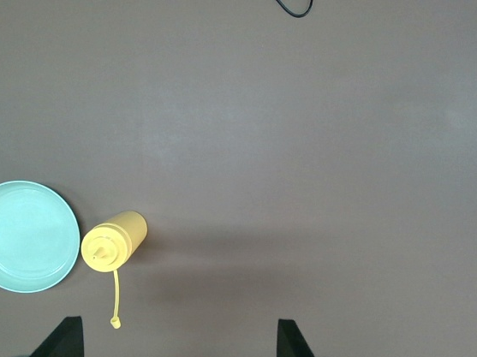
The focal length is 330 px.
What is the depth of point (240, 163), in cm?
58.6
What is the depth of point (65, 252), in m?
0.59
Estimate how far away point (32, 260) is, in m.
0.59
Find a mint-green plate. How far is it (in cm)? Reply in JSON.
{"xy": [20, 227], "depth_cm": 58.6}
